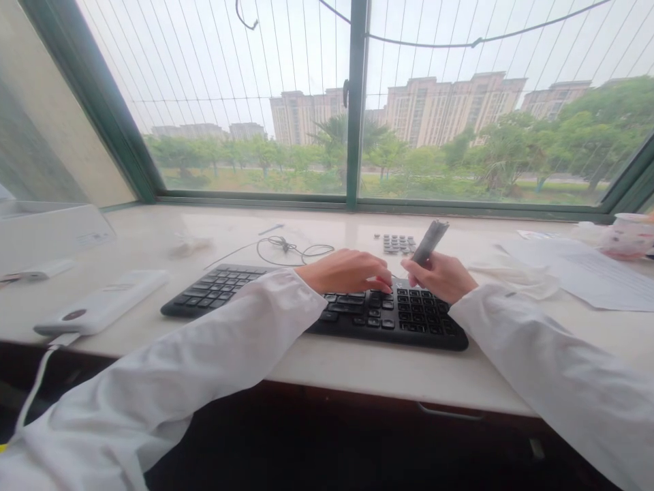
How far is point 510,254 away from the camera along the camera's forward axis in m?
0.453

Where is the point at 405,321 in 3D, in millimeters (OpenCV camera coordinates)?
(109, 137, 281)

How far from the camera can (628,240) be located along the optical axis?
41.5 centimetres

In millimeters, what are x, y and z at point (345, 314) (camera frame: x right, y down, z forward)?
(28, 128, 295)

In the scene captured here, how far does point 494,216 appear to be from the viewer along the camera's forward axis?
765 mm

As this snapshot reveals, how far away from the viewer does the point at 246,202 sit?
991 millimetres

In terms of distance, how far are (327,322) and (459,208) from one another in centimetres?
79.8

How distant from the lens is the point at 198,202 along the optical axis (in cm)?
105.7

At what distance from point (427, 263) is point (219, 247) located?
1.612 feet

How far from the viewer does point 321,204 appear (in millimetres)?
887

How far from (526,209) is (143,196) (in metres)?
1.613

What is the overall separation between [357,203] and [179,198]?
837 millimetres

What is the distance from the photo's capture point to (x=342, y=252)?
1.005 feet

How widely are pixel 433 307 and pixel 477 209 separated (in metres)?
0.710

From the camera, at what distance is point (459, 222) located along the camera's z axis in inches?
29.30

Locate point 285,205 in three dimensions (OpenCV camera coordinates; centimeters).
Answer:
(-17.7, -23.2, 94.8)

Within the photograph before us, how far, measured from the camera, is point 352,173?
0.762 m

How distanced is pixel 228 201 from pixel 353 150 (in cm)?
63.8

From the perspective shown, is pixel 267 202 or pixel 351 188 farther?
pixel 267 202
